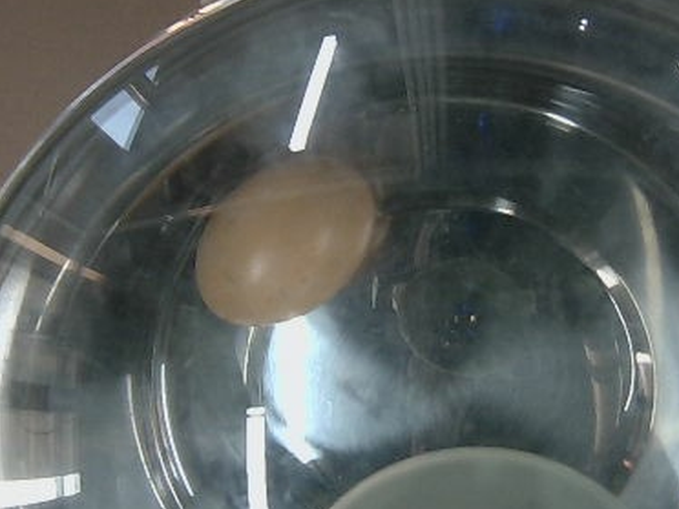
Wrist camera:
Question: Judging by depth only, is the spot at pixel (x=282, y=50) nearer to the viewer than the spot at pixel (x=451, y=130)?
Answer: yes

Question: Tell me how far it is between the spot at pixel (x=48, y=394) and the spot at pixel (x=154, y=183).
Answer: 5.5 centimeters

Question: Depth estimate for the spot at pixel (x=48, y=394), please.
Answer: 19.9 centimeters, roughly.

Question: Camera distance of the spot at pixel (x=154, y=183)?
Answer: Roughly 19.2 centimeters.

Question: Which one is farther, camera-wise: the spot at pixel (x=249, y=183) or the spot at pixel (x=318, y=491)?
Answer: The spot at pixel (x=318, y=491), I'd say.

